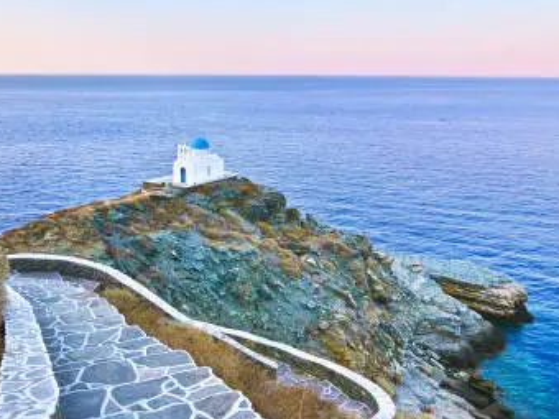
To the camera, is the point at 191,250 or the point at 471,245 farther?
the point at 471,245

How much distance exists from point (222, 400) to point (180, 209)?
80.6 feet

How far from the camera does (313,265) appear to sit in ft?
98.4

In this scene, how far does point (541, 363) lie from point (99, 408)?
27004mm

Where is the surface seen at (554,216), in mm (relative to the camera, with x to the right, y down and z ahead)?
(23591, 515, 53737)

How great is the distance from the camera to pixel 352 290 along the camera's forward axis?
30482mm

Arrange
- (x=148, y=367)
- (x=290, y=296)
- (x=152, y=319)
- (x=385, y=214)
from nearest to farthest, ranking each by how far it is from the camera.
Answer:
(x=148, y=367) → (x=152, y=319) → (x=290, y=296) → (x=385, y=214)

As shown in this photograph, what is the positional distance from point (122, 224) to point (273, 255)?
7.67m

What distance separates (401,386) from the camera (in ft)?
77.7

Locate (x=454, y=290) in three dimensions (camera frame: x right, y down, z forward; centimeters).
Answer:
(1046, 487, 3693)

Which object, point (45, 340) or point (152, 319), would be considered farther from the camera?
point (152, 319)

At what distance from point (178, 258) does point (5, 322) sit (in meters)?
15.2

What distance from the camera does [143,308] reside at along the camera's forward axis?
42.8 feet

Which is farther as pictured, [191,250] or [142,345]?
[191,250]

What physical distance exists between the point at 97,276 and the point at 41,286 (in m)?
1.67

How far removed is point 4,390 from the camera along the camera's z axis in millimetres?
6528

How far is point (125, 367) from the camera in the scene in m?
8.42

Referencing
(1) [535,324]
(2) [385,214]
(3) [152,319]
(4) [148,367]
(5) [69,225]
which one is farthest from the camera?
(2) [385,214]

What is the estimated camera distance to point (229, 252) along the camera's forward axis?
26906 millimetres

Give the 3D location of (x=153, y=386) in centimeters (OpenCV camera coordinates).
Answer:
(-172, 242, 774)

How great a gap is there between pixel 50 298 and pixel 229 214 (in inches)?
830

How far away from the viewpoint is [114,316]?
11.0 m

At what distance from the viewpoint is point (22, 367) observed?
289 inches
